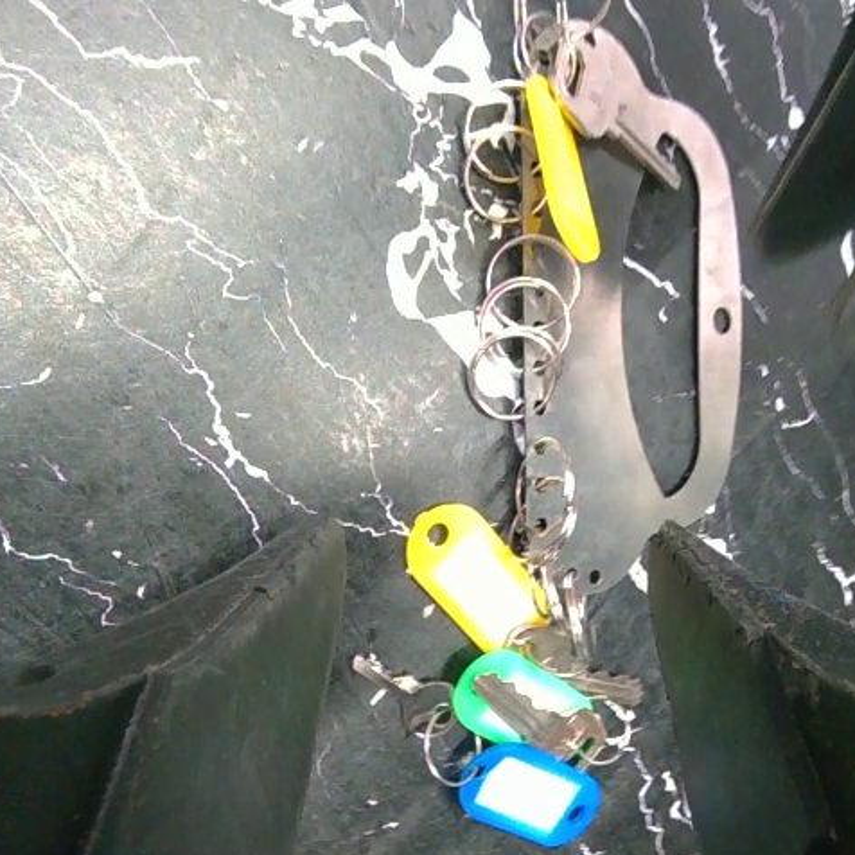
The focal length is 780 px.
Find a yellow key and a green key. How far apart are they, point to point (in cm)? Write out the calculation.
Yellow key: at (469, 573), depth ≈ 19.2 cm
Green key: at (554, 696), depth ≈ 20.7 cm
Gap across the image ≈ 4.2 cm
Depth gap = 20.7 - 19.2 = 1.5 cm
Total distance = √(gap across the image² + depth gap²) = √(4.2² + 1.5²) = 4.5 cm
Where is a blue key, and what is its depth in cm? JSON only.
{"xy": [527, 794], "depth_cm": 20.2}
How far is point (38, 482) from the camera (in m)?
0.147
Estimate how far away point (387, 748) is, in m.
0.187
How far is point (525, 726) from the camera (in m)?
0.201
